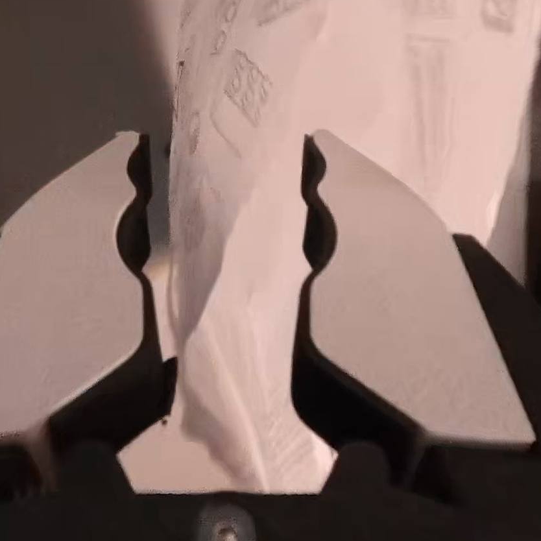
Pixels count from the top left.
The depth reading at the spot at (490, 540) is 5.8 cm.
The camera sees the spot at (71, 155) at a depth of 24.1 cm.
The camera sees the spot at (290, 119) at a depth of 11.5 cm.
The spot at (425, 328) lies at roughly 8.0 cm from the camera.
